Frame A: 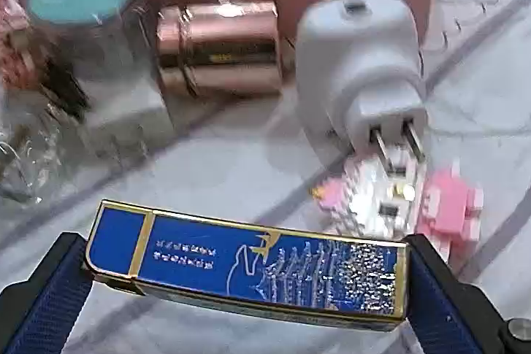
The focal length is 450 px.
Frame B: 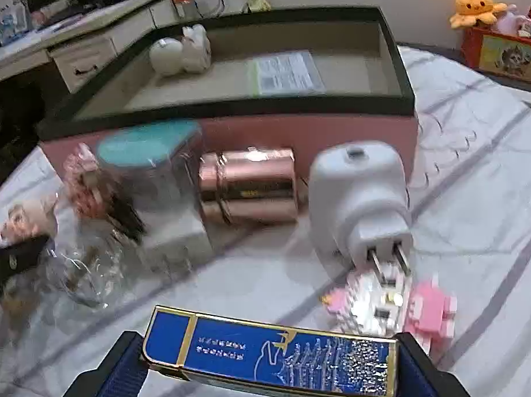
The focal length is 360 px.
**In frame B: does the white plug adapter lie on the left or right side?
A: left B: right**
B

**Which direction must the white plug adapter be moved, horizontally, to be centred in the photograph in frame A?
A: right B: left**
B

